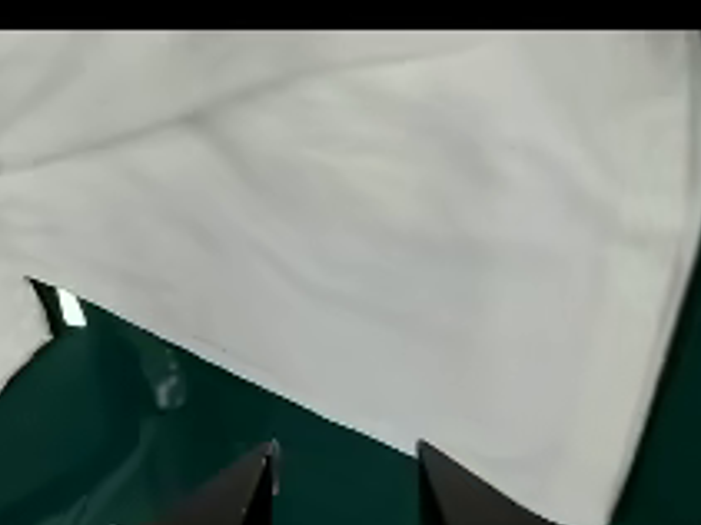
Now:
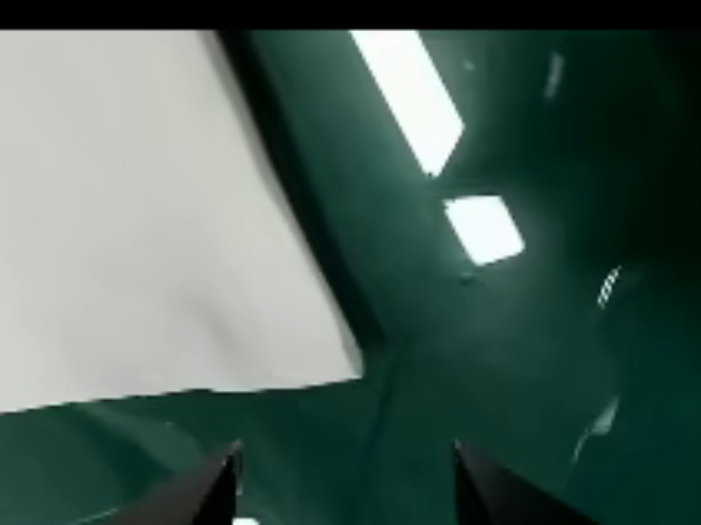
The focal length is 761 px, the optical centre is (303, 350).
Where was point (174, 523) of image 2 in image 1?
on the gripper
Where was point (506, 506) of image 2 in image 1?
on the gripper
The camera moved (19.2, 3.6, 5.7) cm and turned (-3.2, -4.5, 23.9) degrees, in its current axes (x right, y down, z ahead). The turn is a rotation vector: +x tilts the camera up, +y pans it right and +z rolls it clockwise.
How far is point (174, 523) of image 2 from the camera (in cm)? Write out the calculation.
Match in image 1: it moves with the camera, so can't triangulate
Estimated depth ≈ 12.4 cm
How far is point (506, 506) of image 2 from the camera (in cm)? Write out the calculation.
Match in image 1: it moves with the camera, so can't triangulate
Estimated depth ≈ 12.9 cm
